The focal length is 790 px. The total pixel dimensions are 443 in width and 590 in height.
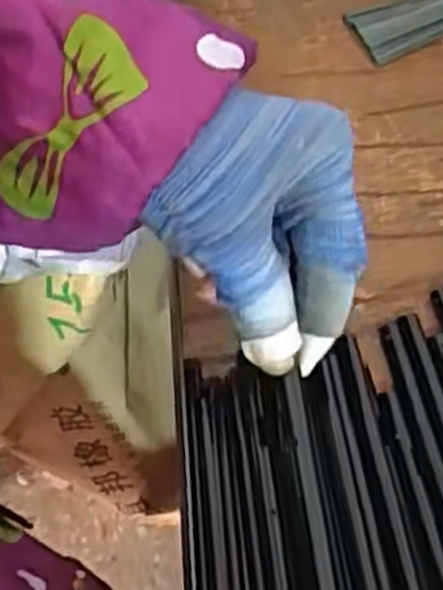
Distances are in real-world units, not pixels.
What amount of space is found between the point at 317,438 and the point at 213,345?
6.1cm

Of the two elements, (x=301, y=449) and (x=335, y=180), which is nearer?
(x=335, y=180)

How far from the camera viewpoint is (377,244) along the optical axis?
14.21 inches

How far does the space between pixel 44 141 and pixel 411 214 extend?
0.193m

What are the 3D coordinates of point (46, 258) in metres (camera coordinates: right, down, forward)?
(-0.104, -0.022, 0.465)

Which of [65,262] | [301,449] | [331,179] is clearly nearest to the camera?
[331,179]

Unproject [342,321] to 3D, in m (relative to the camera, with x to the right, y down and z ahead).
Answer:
(0.041, 0.008, 0.272)

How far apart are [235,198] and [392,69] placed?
204mm

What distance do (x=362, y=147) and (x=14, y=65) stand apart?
197 millimetres

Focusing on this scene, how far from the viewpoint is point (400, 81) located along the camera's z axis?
407 millimetres

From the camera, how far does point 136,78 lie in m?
0.236

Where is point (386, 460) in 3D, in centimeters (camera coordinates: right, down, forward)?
(6.1, 6.1, 31.0)

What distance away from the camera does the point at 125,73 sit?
23.6 centimetres

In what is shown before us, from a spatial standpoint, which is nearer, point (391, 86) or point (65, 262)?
point (391, 86)

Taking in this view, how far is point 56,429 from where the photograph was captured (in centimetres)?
70.0

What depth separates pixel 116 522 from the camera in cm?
93.3

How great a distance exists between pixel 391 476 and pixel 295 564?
1.92 inches

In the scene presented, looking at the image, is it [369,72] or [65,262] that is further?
[65,262]

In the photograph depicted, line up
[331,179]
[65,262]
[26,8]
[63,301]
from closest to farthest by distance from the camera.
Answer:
[26,8] → [331,179] → [65,262] → [63,301]

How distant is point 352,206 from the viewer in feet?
0.872

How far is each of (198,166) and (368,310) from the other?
136 millimetres

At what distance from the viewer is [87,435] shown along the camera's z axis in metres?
0.695

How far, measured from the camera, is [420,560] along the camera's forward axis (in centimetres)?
29.8
